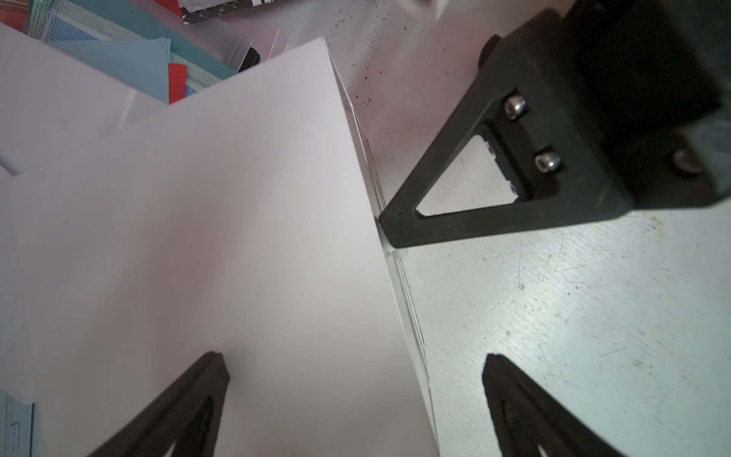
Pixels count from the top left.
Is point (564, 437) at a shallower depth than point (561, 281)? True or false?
True
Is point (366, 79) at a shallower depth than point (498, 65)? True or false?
False
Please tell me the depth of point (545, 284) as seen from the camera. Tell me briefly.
The estimated depth of point (545, 284) from the camera is 8.5 in.
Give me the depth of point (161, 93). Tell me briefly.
The camera sees point (161, 93) at a depth of 9.1 in.
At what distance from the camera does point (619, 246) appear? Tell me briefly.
Relative to the camera, point (619, 246) sits at a depth of 8.2 in.
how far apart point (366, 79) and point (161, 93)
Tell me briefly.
Measured in 3D, the distance from point (366, 79) to point (161, 93) is 7.4 in.
